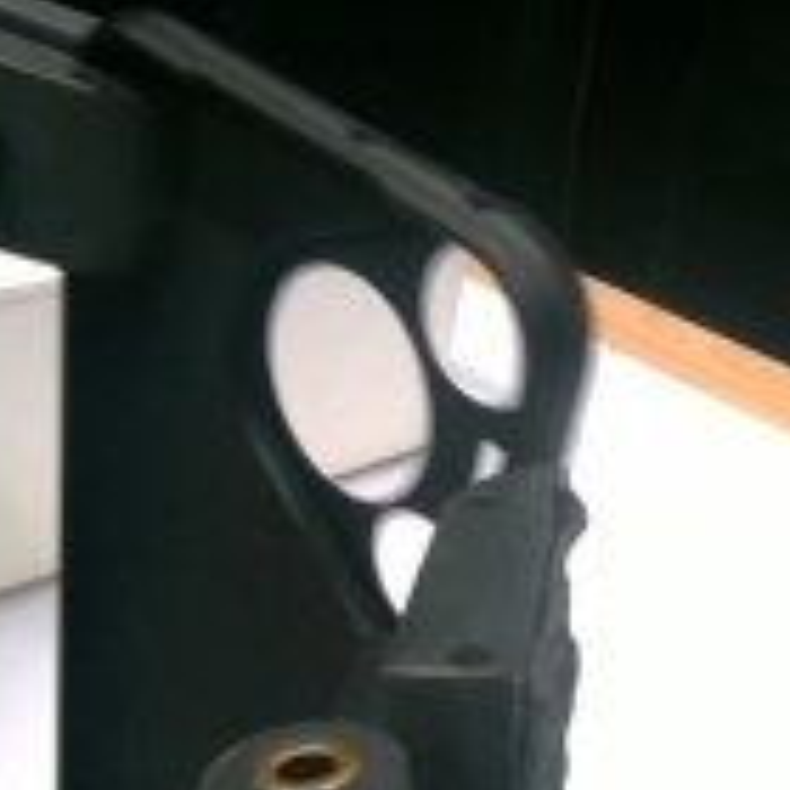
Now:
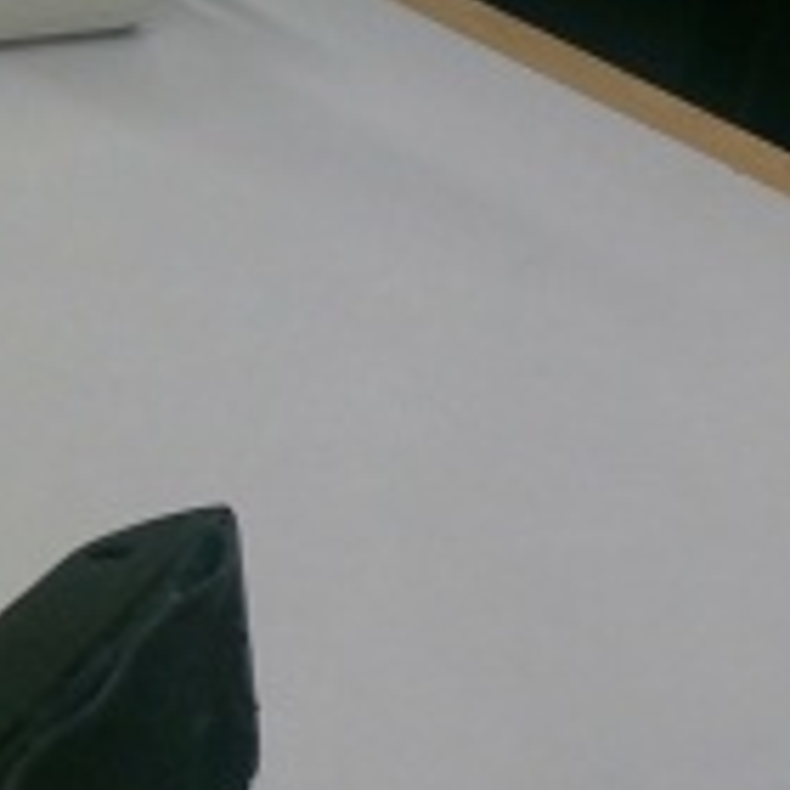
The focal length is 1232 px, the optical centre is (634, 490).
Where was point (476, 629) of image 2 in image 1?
out of view
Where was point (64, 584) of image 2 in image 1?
on the gripper
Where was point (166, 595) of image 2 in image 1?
on the gripper
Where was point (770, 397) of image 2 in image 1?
out of view
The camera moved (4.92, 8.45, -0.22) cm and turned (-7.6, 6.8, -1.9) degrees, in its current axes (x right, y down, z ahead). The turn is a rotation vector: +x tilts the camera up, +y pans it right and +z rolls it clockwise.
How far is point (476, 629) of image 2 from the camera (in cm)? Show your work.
Same point in image 1: out of view, so can't triangulate
Depth ≈ 24.2 cm
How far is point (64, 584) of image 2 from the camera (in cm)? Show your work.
Same point in image 1: it moves with the camera, so can't triangulate
Depth ≈ 8.3 cm
